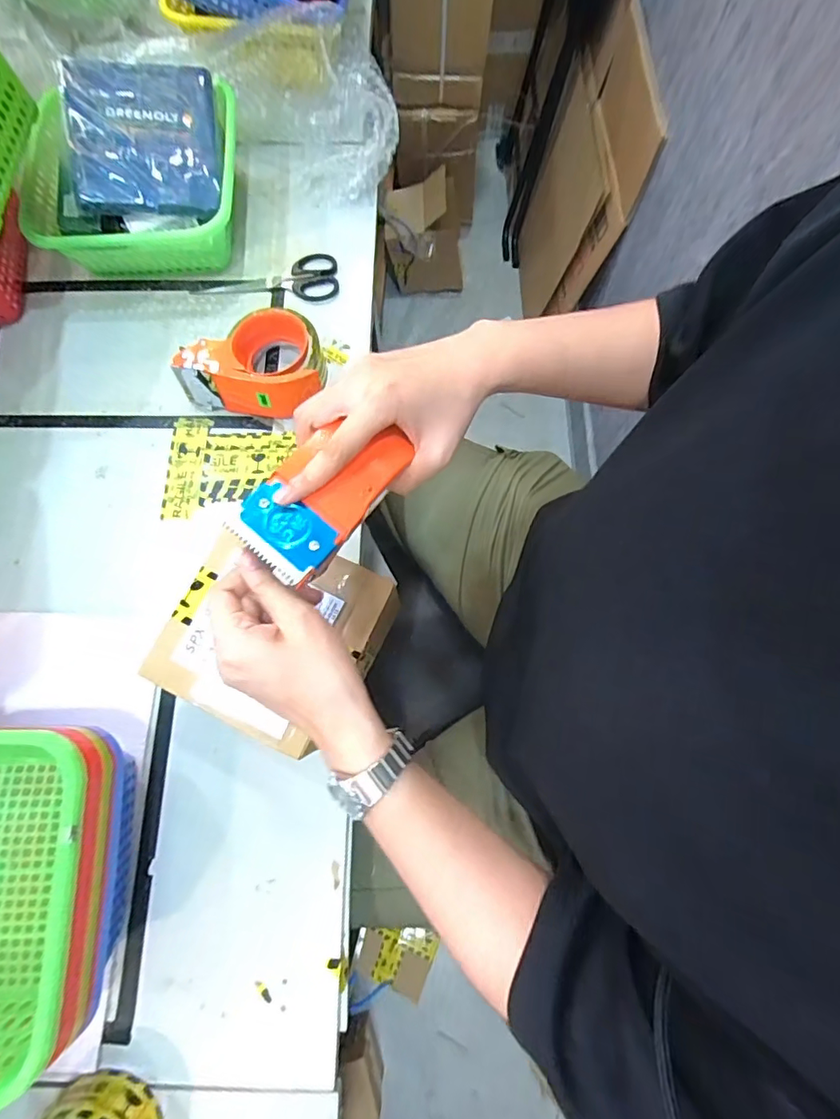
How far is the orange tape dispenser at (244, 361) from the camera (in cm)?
56.0
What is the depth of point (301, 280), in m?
0.620
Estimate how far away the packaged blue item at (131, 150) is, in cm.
54.9
